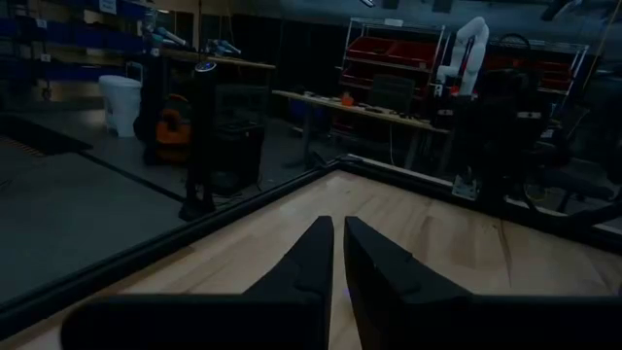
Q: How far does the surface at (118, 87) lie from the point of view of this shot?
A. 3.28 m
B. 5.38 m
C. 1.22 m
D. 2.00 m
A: A
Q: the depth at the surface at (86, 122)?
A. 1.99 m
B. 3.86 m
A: B
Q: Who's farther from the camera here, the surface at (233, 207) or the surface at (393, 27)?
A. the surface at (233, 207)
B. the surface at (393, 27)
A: B
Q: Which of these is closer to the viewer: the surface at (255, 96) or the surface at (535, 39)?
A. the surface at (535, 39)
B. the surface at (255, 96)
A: B
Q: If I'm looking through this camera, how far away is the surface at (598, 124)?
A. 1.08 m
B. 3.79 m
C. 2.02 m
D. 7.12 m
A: B
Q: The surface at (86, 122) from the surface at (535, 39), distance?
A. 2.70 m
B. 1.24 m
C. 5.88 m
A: C
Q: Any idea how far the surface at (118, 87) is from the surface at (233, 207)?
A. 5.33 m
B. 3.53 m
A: B
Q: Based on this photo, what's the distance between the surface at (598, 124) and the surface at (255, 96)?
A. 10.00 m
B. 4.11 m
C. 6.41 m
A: B
